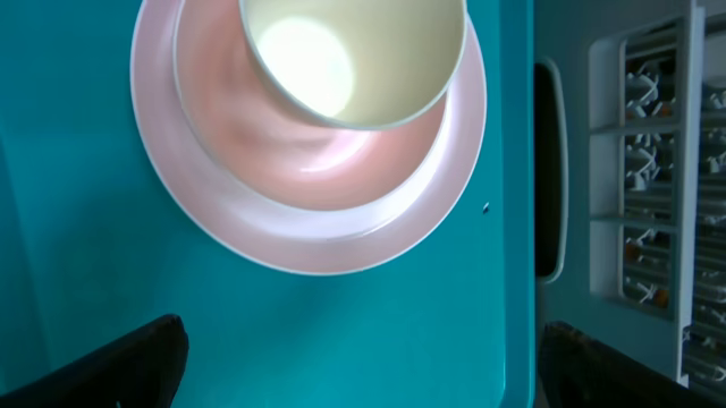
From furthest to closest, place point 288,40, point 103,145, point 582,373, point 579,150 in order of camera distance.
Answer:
point 579,150, point 288,40, point 103,145, point 582,373

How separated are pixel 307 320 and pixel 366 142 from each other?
4.38 inches

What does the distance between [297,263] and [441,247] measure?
0.340 ft

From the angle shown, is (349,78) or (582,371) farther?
(349,78)

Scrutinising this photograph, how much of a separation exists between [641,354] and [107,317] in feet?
0.96

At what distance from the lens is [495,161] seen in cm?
26.0

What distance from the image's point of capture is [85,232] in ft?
0.57

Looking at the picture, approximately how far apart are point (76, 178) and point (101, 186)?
10 millimetres

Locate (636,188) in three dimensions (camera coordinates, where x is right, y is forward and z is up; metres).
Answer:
(0.221, 0.296, 0.013)

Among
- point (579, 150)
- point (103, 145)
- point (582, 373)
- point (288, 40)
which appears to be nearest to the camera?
point (582, 373)

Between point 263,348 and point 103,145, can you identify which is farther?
point 263,348

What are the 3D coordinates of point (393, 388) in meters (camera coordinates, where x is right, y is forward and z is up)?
(0.020, 0.247, -0.123)

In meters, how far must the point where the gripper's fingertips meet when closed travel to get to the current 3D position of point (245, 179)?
0.10

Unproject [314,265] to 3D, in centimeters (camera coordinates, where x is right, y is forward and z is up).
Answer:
(-2.6, 19.8, -3.3)

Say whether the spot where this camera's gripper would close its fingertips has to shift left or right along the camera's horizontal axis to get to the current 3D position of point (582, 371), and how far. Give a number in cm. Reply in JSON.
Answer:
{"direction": "right", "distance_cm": 4.7}

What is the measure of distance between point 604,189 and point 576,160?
0.02m

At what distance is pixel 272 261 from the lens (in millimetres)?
189

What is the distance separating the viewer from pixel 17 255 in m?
0.16

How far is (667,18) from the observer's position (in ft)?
0.58

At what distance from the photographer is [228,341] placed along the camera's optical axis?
8.03 inches

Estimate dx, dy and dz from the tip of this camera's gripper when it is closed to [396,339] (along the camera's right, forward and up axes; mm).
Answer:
(22, 148, -55)

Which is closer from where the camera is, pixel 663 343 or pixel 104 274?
pixel 104 274

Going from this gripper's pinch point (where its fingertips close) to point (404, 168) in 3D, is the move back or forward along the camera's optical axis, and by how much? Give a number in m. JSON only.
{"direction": "forward", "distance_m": 0.091}

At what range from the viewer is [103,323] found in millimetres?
181

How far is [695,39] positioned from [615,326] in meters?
0.16

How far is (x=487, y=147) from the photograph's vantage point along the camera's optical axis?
0.26 metres

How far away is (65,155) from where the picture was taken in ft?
0.55
